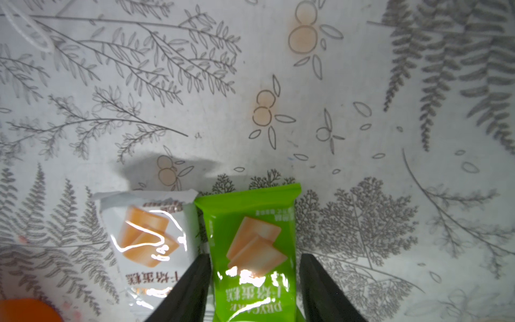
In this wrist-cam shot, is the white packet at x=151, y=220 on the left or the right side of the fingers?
left

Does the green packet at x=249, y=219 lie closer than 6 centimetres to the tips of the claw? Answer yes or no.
yes

